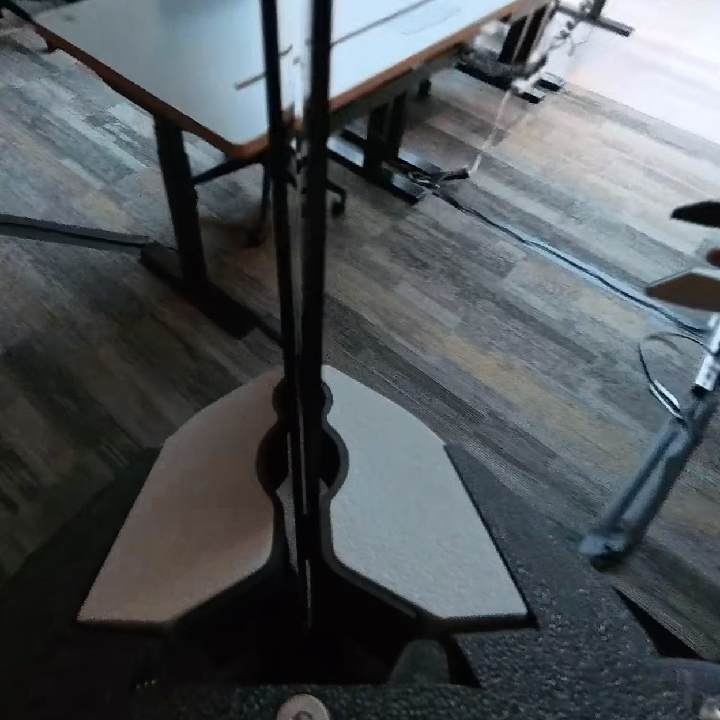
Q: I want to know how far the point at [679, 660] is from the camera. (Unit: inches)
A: I'd say 13.0 inches.
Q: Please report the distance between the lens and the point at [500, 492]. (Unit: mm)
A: Estimated at 86 millimeters.
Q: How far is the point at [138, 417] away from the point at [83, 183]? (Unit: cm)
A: Straight line: 122.4 centimeters.
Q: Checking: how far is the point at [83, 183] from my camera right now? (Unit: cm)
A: Around 195.0 centimeters.
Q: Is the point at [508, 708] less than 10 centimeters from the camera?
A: Yes
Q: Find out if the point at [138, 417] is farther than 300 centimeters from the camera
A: No
